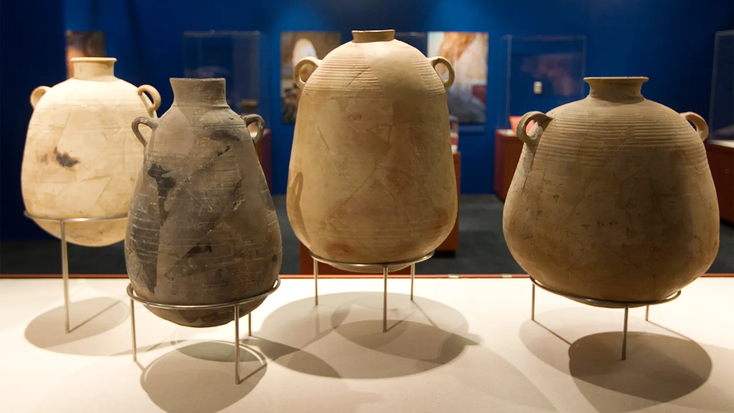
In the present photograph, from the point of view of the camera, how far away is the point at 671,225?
175 centimetres

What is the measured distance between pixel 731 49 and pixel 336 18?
3.04 meters

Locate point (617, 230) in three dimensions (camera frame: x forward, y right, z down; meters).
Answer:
(1.76, 0.71, 0.07)

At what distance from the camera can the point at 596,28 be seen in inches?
188

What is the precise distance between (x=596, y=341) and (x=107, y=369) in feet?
5.31

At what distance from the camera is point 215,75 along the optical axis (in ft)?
12.1

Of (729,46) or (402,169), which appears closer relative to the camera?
(402,169)

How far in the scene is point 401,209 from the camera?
201 centimetres

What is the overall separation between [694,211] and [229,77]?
9.02 feet

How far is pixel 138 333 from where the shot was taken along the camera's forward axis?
222 cm

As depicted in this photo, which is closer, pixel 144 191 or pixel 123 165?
pixel 144 191

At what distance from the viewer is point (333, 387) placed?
185 cm

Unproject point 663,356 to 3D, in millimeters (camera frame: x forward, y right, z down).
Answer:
(2057, 974, 491)

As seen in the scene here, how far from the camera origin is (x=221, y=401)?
1756mm

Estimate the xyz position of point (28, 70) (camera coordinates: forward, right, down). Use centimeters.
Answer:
(382, -207, -83)

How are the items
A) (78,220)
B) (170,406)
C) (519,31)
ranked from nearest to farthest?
(170,406) → (78,220) → (519,31)

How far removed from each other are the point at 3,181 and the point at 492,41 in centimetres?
345

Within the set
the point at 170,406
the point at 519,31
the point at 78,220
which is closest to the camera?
the point at 170,406

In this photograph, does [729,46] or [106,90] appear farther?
[729,46]

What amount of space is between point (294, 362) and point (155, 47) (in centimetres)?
264

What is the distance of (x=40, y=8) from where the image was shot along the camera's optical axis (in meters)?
3.71

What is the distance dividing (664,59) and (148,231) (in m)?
4.56

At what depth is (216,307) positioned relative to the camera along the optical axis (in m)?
1.72
